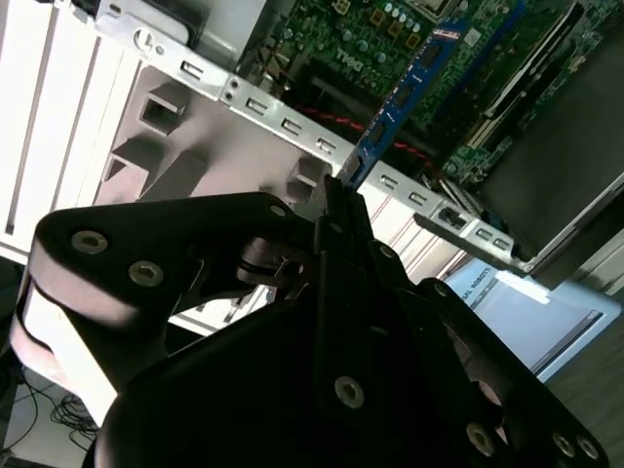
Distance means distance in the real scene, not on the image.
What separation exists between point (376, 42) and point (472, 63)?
8.8 cm

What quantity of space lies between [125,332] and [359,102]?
0.189 meters

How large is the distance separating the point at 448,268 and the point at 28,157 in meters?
0.485

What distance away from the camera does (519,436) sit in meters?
0.087

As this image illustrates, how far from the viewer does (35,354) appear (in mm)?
82

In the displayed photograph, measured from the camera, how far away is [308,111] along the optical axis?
0.729 feet

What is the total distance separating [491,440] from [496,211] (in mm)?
331

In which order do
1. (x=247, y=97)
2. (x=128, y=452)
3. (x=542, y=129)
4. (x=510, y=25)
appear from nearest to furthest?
(x=128, y=452), (x=247, y=97), (x=510, y=25), (x=542, y=129)

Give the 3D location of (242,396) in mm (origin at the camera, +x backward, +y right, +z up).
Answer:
(-62, -11, -27)

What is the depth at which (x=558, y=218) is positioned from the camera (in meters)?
0.292

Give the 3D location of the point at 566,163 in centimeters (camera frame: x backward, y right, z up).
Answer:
(-30.9, 20.7, 5.5)

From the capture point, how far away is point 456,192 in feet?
1.180

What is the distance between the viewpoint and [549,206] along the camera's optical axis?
30.6 cm

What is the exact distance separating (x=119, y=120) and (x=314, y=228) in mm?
340

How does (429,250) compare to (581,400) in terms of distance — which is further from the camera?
(581,400)

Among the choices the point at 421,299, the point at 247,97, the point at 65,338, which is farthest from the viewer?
the point at 247,97

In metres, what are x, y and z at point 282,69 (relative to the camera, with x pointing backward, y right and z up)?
(-0.302, -0.022, 0.127)

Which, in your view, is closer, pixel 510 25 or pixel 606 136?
pixel 606 136

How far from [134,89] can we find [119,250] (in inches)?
13.68

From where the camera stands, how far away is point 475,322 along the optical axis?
0.366 ft

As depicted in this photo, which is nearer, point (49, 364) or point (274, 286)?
point (49, 364)

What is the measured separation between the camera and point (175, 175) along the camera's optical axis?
0.353 m

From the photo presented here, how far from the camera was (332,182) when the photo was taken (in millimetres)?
158
